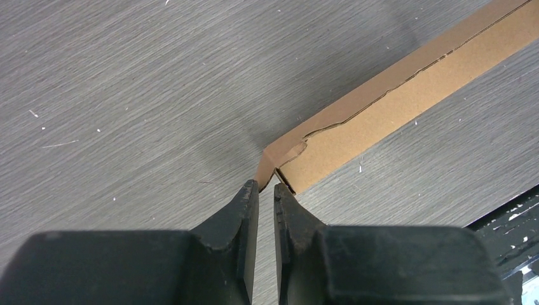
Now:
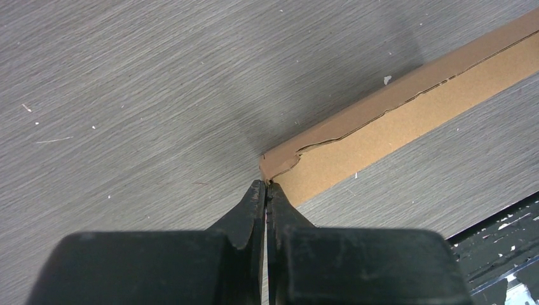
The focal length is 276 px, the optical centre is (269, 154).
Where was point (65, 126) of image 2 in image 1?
[71, 130]
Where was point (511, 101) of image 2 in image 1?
[512, 90]
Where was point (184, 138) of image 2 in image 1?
[188, 138]
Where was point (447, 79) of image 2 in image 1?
[445, 55]
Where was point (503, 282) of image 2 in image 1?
[517, 275]
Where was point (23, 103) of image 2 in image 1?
[30, 109]
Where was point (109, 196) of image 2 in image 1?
[114, 198]
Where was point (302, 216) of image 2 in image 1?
on the gripper
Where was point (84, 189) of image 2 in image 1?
[90, 191]
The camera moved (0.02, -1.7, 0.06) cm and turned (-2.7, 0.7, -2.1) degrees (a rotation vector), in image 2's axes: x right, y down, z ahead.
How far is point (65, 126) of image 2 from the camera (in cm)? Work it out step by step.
Same point in image 1: (71, 130)
Lens distortion: small
With the camera's turn undone = (71, 130) rotated by (2.7, -0.7, 2.1) degrees = (66, 109)
Disparity in y = 109 - 126 = -17 px
Pixels from centre = 109 - 154 = -45 px
Depth = (focal length · move down - pixels from centre · move ahead) / disparity = (276 · (-1.7) - (-45) · 0.06) / (-17) = (-469.2 - (-2.7)) / (-17) = -466.5 / (-17) = 27.4 cm
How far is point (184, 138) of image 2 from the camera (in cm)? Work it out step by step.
Same point in image 1: (188, 138)
Lens distortion: small
With the camera's turn undone = (188, 138) rotated by (2.7, -0.7, 2.1) degrees = (185, 122)
Disparity in y = 122 - 138 = -16 px
Pixels from centre = 122 - 154 = -32 px
Depth = (focal length · move down - pixels from centre · move ahead) / disparity = (276 · (-1.7) - (-32) · 0.06) / (-16) = (-469.2 - (-1.92)) / (-16) = -467.28 / (-16) = 29.2 cm
